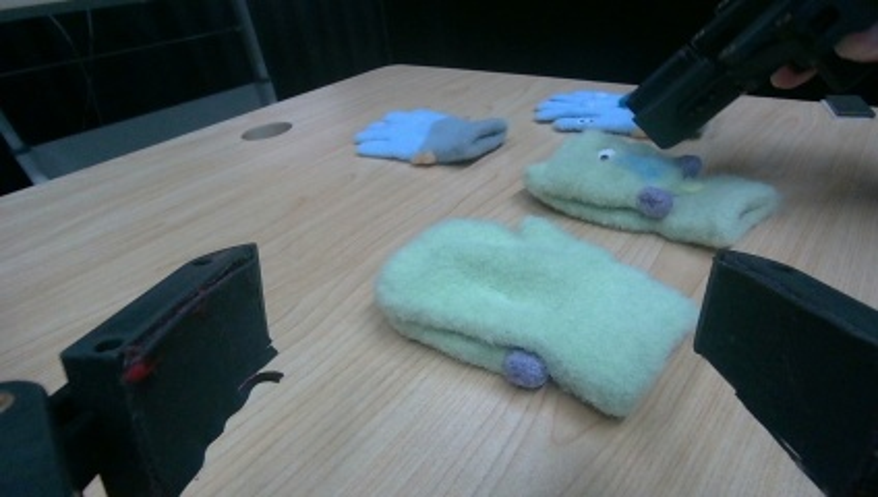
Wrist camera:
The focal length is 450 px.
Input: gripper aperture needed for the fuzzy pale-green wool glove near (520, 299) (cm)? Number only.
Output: 11
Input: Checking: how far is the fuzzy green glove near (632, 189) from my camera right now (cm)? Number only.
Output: 22
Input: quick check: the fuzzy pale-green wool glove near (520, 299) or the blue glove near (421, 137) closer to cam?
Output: fuzzy pale-green wool glove
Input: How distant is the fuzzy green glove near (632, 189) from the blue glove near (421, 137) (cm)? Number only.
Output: 18
